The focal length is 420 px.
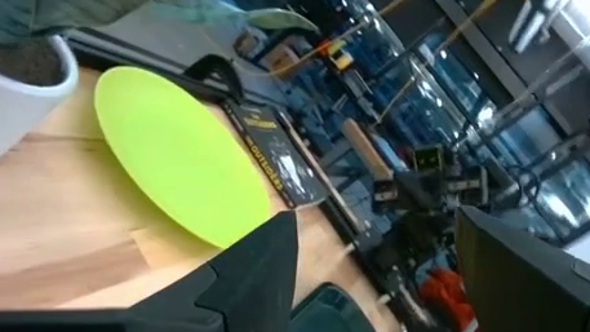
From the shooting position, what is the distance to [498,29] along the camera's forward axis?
4.296m

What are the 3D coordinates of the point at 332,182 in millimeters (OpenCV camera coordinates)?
(82, 36, 901)

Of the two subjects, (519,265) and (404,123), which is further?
(404,123)

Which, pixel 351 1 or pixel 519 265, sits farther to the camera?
pixel 351 1

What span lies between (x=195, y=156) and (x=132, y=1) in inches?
11.84

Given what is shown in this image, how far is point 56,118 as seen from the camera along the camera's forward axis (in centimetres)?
36.0

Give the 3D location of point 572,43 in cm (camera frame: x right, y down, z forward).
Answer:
(287.2, -127.1, 401.1)

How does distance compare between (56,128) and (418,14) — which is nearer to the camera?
(56,128)

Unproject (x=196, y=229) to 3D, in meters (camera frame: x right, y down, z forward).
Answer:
(-0.089, 0.058, 0.398)

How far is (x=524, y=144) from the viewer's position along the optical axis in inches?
173.24

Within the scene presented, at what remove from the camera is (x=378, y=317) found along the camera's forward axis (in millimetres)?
672

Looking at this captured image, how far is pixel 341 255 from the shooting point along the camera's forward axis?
710 millimetres

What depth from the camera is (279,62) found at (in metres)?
4.881

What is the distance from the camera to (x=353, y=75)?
14.895 ft

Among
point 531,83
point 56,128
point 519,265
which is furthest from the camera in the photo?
point 531,83

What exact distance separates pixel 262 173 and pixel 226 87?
0.176 m

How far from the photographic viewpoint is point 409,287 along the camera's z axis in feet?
2.593

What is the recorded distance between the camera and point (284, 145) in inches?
30.68

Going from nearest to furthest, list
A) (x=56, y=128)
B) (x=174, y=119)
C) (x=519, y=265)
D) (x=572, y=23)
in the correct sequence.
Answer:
(x=519, y=265)
(x=56, y=128)
(x=174, y=119)
(x=572, y=23)

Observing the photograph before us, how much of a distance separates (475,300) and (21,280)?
0.839 ft

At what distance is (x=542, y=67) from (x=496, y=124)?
0.779m

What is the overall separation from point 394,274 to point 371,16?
4221 millimetres

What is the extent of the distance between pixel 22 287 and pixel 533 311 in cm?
27.0
